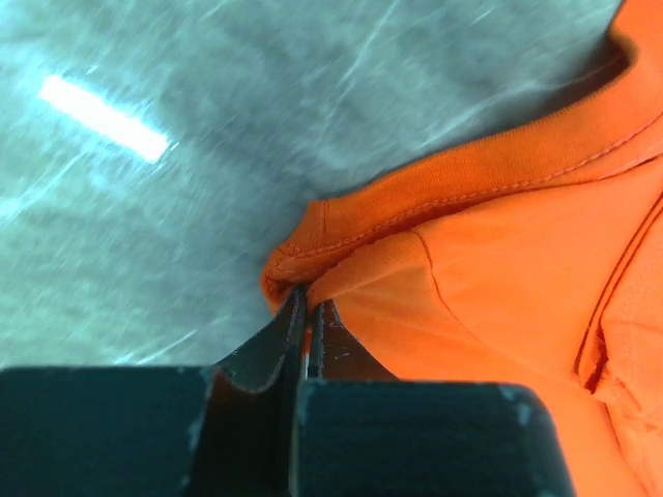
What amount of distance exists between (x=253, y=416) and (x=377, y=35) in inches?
4.37

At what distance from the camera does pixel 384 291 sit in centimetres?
15.4

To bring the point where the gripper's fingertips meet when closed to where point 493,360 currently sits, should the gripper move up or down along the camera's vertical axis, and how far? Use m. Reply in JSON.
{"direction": "down", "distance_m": 0.033}

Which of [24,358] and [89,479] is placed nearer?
[89,479]

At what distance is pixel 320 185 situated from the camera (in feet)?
0.448

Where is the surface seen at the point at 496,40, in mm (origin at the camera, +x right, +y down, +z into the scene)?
(52, -66, 126)

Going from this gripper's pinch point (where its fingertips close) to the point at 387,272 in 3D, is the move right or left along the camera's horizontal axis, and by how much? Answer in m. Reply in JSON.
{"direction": "right", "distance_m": 0.026}

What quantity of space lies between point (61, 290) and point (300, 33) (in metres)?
0.112

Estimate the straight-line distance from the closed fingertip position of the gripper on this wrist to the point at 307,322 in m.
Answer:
0.031

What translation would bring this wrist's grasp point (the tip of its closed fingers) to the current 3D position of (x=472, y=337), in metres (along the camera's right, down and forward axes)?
(0.068, 0.020, 0.027)

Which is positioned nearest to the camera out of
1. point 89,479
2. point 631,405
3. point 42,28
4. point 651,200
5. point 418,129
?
point 89,479

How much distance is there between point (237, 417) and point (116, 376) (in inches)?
0.64

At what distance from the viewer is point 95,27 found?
0.102 meters

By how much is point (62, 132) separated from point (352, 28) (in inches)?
3.42

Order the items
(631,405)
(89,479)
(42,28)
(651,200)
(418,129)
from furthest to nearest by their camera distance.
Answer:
(631,405) > (651,200) > (418,129) > (42,28) > (89,479)

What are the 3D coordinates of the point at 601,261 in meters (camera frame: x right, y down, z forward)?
(0.119, 0.004, 0.176)

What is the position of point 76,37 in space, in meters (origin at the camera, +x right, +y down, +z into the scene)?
(-0.065, -0.054, 0.102)

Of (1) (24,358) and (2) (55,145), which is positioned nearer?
(2) (55,145)

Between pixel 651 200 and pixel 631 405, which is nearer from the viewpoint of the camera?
pixel 651 200

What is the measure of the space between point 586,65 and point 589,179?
4.0 centimetres

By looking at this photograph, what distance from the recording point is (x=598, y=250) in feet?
0.564

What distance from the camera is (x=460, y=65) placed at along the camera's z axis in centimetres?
12.8

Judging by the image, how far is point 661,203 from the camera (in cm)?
16.7

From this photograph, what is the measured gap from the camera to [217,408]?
0.127 feet

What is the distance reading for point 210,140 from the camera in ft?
0.399

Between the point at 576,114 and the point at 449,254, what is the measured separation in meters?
0.064

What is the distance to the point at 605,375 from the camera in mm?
206
